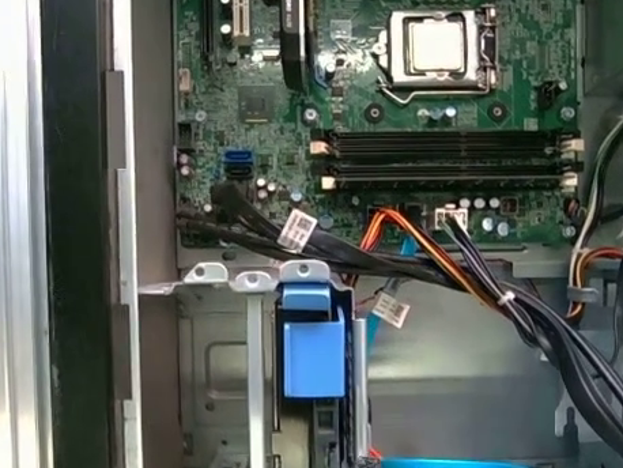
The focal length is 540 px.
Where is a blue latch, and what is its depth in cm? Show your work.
Pixel: (313, 321)
Opposite edges: (312, 283), (312, 397)
Size in the image = 397 − 283 = 114 px
Actual size ≈ 4.0 cm
Distance from the camera = focal length × actual size / size in the image = 540 × 4.0 / 114 = 18.9 cm
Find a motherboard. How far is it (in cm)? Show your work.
Pixel: (352, 83)
Opposite edges: (177, 97), (577, 97)
Size in the image = 577 − 177 = 400 px
Actual size ≈ 24.4 cm
Distance from the camera = focal length × actual size / size in the image = 540 × 24.4 / 400 = 32.9 cm
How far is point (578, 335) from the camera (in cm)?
26.3
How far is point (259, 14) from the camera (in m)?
0.323
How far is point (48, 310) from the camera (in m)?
0.171
